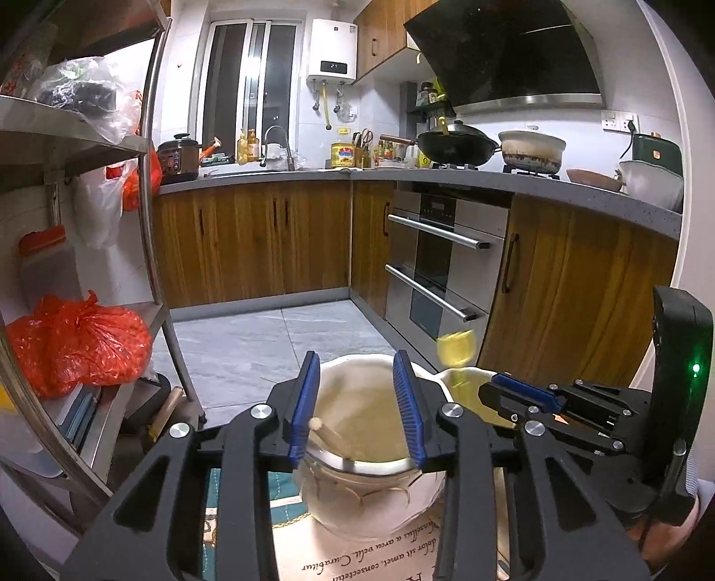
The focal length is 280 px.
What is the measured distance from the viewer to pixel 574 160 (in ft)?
2.416

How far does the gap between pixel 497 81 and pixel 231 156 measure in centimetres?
176.8

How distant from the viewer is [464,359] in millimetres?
192

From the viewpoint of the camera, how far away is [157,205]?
1.105m

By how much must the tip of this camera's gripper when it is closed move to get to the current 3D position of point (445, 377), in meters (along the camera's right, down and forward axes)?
(0.072, 0.031, 0.070)

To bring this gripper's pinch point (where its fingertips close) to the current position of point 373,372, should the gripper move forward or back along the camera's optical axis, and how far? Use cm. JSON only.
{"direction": "forward", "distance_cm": 3.0}

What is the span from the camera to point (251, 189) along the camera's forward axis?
127.7 centimetres

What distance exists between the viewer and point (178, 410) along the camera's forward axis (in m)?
0.683

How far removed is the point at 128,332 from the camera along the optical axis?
39.1 cm

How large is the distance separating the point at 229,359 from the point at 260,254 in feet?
1.938

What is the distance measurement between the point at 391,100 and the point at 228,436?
2113 millimetres

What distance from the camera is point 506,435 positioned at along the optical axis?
0.073m

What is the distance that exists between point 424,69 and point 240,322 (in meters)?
1.819

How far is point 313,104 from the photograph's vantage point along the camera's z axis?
1.658m

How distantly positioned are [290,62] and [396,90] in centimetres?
88.9

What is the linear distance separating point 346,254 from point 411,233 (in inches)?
26.55

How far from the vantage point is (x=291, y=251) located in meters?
1.488

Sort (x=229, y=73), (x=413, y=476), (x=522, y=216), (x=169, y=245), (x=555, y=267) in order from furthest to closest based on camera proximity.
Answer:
(x=229, y=73) → (x=169, y=245) → (x=522, y=216) → (x=555, y=267) → (x=413, y=476)

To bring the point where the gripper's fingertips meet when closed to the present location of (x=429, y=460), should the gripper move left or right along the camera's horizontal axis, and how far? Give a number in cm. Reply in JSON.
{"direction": "right", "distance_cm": 2.2}

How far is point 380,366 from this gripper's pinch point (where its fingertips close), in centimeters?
3.4

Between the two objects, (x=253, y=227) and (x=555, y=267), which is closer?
(x=555, y=267)

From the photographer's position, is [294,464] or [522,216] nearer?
[294,464]

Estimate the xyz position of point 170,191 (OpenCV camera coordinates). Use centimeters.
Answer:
(-93.0, -51.4, 109.8)

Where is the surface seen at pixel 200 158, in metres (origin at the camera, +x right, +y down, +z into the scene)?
(-1.104, -0.971, 1.588)

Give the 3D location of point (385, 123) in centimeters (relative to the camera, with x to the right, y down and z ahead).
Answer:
(22.3, -119.8, 166.9)

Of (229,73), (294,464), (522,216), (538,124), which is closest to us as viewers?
(294,464)

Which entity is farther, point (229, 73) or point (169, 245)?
point (229, 73)
